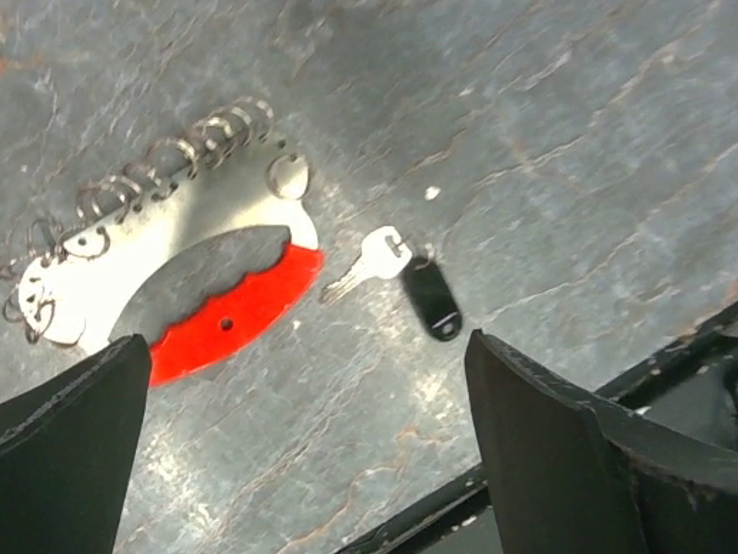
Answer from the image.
range delta the spot at (322, 520) minus the spot at (9, 271): 6.3cm
the spot at (565, 538) camera distance: 9.4cm
the spot at (634, 90) distance to camera: 35.6cm
the spot at (9, 271) distance from the spot at (322, 520): 20.6cm
range to the spot at (97, 244): 28.2cm
the spot at (435, 145) camera range: 32.6cm
the spot at (544, 327) z-depth: 35.9cm
